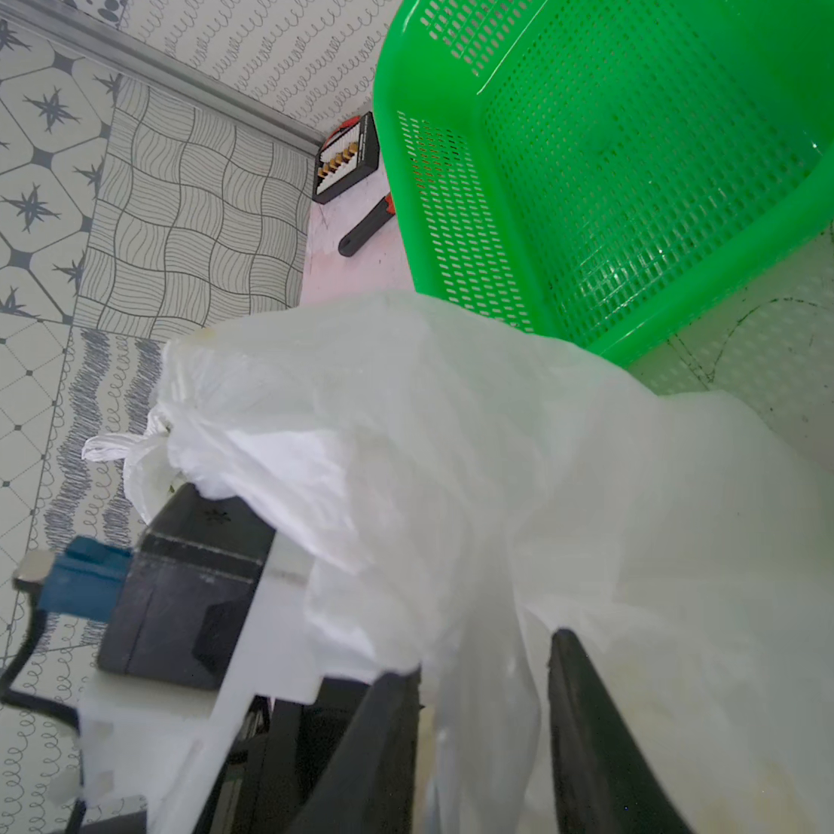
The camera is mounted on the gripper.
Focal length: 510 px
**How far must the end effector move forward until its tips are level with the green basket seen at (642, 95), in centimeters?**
Looks like 33.9 cm.

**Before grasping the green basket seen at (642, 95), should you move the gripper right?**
yep

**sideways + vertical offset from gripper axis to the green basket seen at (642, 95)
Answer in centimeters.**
Shift 11.3 cm to the right and 9.2 cm up.

